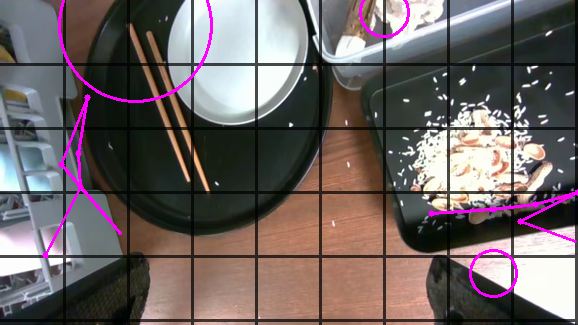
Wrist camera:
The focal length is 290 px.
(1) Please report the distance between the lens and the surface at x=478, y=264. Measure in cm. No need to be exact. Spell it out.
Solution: thirty-one centimetres
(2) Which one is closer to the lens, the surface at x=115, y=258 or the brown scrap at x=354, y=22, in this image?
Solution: the brown scrap at x=354, y=22
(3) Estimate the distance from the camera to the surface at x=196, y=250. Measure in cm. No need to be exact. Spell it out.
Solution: forty-one centimetres
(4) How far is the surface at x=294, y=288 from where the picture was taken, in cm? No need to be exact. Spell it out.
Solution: thirty-seven centimetres
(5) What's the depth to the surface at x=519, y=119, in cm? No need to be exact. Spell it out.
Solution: thirty centimetres
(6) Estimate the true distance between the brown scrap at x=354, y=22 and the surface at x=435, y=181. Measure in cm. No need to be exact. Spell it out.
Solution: nineteen centimetres
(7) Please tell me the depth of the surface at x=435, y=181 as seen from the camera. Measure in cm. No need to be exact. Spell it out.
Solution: thirty-two centimetres
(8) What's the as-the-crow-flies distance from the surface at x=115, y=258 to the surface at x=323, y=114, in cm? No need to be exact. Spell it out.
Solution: thirty-seven centimetres
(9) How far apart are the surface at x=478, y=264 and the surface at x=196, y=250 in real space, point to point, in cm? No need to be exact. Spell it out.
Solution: thirty-five centimetres
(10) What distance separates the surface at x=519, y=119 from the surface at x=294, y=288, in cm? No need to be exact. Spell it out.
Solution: thirty-two centimetres
